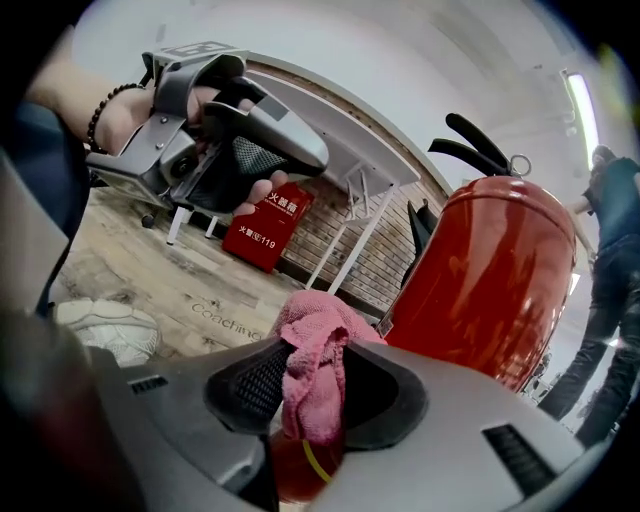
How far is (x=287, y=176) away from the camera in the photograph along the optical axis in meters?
0.130

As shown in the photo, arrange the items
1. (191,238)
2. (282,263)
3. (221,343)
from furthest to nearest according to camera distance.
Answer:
(282,263)
(191,238)
(221,343)

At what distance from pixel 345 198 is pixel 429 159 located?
2.879 ft

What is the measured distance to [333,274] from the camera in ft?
3.724

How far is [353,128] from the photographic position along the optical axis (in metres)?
0.434

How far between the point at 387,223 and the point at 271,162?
1.193 metres

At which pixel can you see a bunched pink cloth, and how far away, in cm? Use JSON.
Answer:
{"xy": [311, 350], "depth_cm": 8.2}

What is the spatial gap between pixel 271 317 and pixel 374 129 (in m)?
1.490

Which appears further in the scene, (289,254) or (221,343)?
(289,254)

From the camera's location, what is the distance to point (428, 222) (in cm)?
92.2

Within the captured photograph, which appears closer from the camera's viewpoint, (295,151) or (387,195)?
(295,151)

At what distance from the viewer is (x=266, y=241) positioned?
0.816m

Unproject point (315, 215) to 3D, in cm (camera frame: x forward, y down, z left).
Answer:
(101.7, -31.4, 1.1)

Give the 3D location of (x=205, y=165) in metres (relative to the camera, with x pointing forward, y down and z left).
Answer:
(0.100, -0.082, 0.096)

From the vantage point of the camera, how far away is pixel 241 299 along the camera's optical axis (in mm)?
488

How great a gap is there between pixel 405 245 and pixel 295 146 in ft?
4.437

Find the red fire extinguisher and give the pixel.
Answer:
[490,270]

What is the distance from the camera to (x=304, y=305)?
0.343 ft

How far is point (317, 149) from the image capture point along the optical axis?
0.364ft
